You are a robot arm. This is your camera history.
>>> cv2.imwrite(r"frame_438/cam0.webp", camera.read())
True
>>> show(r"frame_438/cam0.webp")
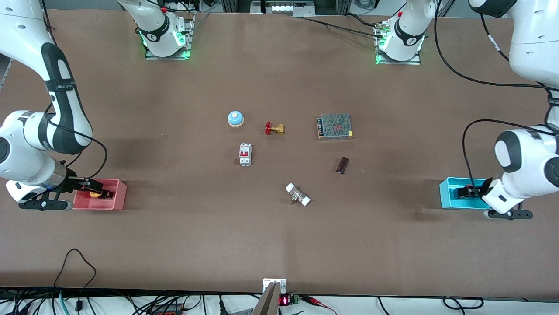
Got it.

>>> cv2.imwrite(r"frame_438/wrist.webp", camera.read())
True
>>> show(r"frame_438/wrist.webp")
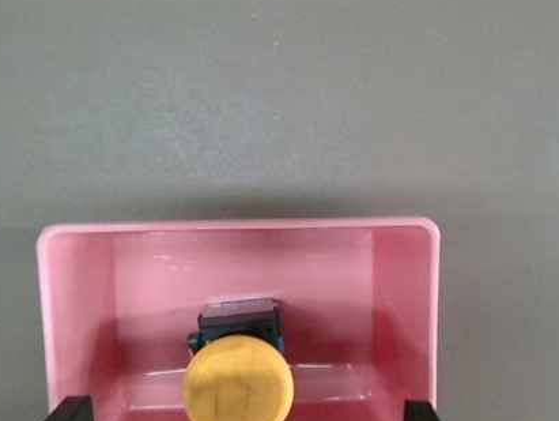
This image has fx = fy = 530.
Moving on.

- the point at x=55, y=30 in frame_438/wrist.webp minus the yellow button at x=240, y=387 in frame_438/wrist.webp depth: 6.7 centimeters
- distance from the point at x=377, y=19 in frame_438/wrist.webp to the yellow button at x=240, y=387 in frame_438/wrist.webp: 18.3 centimeters
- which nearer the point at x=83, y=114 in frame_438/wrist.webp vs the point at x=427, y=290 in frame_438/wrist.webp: the point at x=427, y=290 in frame_438/wrist.webp
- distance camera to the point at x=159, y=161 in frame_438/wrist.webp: 25.6 centimeters
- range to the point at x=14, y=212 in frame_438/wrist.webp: 25.3 centimeters
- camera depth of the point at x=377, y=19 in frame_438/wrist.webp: 25.9 centimeters
